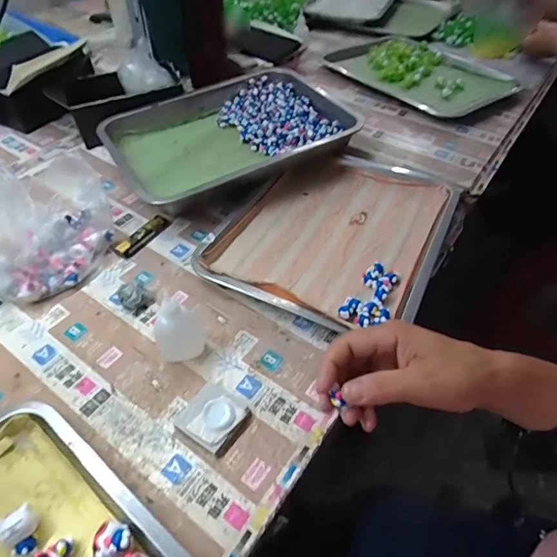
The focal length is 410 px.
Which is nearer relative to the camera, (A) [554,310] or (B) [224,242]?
(B) [224,242]

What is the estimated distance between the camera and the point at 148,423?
0.37 meters

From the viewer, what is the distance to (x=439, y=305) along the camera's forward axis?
1.10m

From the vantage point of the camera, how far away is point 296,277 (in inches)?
19.29

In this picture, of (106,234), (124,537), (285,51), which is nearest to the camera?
(124,537)

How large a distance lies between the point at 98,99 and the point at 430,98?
1.802 feet

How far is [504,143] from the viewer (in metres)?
0.63

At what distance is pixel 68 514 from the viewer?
319 mm

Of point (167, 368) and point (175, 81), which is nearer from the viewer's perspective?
point (167, 368)

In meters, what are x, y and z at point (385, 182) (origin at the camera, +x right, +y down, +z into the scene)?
(0.153, -0.138, 0.592)

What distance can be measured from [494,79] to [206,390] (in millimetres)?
707

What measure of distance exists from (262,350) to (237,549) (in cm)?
17.6

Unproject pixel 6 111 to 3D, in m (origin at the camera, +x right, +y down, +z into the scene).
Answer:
(-0.442, -0.270, 0.669)

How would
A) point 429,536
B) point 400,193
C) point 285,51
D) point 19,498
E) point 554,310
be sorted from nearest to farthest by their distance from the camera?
point 19,498 < point 429,536 < point 400,193 < point 285,51 < point 554,310

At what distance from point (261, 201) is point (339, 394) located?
1.150ft

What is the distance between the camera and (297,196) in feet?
1.95

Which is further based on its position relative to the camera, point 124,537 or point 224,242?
point 224,242

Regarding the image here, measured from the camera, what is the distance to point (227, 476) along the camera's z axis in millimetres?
341

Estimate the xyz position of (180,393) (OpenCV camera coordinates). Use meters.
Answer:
(-0.093, 0.110, 0.394)

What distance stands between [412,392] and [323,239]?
0.28m

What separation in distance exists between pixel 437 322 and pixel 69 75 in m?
1.01

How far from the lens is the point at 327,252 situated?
52.3 cm

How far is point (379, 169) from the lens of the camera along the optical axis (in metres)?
0.60
